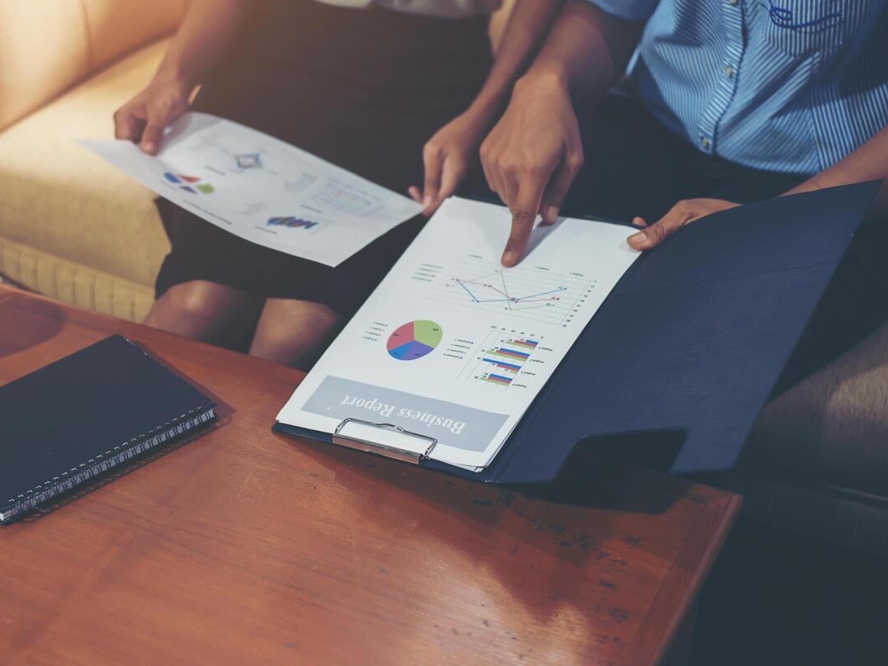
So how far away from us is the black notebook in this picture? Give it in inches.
Approx. 46.0 inches.
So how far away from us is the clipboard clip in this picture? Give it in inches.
Approx. 44.5 inches.
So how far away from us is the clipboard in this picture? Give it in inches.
Approx. 44.2 inches.
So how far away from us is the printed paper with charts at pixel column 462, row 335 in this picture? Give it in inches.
Approx. 47.6 inches.
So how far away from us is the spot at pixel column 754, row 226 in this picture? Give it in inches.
Approx. 47.5 inches.
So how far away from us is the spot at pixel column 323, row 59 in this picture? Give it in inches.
Approx. 65.2 inches.
